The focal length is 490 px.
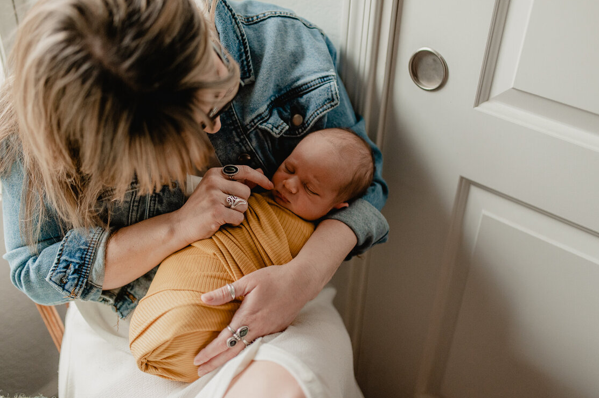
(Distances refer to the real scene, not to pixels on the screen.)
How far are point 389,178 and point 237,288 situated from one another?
1.47 feet

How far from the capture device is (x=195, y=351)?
2.40 ft

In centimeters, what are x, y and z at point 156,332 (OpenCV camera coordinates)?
(-20, 19, 70)

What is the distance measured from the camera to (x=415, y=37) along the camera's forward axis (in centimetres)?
86

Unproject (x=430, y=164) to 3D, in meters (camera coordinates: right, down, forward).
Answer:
(0.25, -0.07, 0.95)

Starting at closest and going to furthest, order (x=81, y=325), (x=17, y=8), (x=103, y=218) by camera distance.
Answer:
(x=17, y=8) → (x=103, y=218) → (x=81, y=325)

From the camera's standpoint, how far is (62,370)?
3.16ft

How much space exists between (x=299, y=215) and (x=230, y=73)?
353mm

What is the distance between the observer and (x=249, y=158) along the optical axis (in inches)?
36.4

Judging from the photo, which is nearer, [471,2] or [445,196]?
[471,2]

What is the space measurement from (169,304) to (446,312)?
25.5 inches

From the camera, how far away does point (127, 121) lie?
1.81 ft

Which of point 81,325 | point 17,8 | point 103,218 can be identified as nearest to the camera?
point 17,8

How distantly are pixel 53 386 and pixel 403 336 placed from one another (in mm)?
958

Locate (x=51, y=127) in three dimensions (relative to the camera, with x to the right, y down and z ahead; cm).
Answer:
(-28, -8, 57)

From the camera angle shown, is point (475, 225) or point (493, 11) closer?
point (493, 11)

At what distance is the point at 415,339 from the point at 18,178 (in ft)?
2.95

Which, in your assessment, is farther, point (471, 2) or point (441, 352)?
point (441, 352)

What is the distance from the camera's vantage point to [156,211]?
2.81 ft

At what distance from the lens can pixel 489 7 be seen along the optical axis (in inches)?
29.4

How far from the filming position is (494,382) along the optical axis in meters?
1.08

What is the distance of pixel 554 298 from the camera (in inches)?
34.8

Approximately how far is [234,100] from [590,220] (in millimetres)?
617
